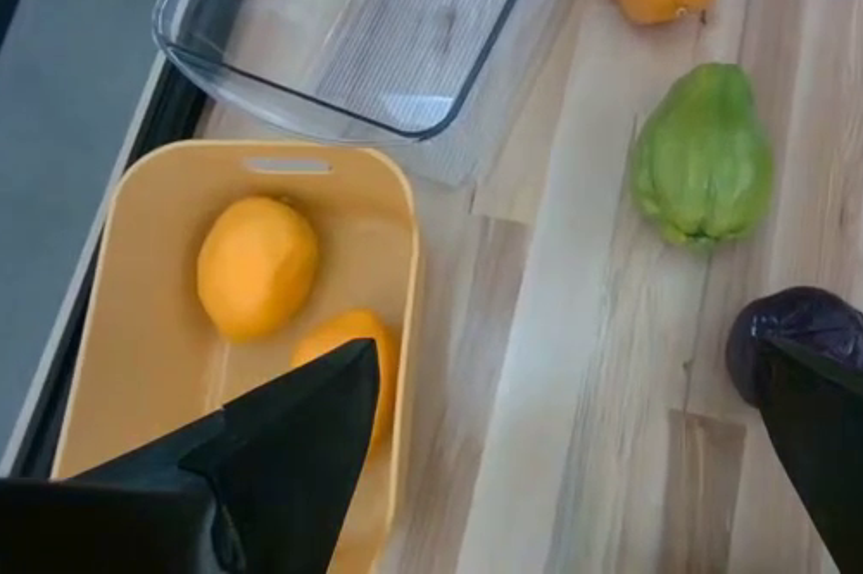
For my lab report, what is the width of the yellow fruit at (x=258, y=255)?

5.7 cm

